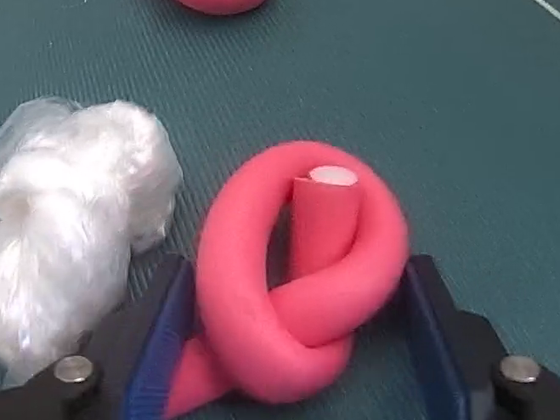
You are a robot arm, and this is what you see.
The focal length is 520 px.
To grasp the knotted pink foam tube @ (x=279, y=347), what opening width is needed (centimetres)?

3.9 cm

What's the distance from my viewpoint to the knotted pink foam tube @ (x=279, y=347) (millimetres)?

96 mm

